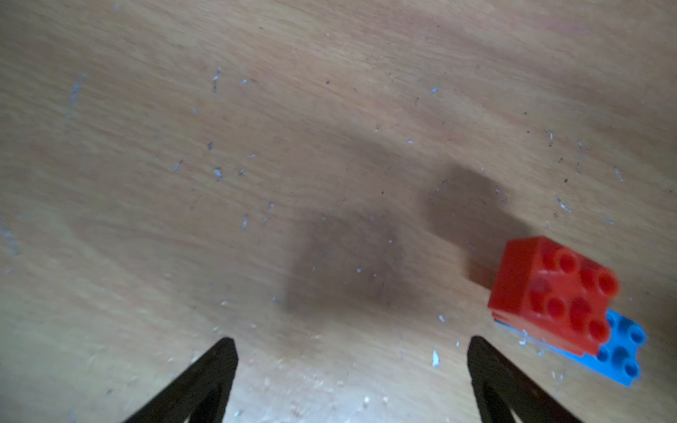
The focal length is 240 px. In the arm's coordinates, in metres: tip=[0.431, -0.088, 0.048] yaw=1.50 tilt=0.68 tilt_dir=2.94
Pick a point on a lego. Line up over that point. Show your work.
Lego: at (553, 291)
Spot straight below the gripper: (338, 323)
Gap right in the image ≈ 0.088 m
Gap up in the image ≈ 0.020 m
Image right, in the arm's axes = (cos(yaw), sin(yaw)) = (cos(1.50), sin(1.50)) = (0.071, 0.997)
Image up, in the arm's axes = (-sin(yaw), cos(yaw)) = (-0.997, 0.071)
Move = gap right × image right + gap up × image up = 0.088 × (0.071, 0.997) + 0.020 × (-0.997, 0.071) = (-0.014, 0.089) m
Goal = tip + move = (0.431, -0.088) + (-0.014, 0.089) = (0.417, 0.001) m
Distance to move = √((-0.014)² + 0.089²) = 0.090 m
Lined up to begin with (within 0.02 m)? 0.090 ≥ 0.02, so no
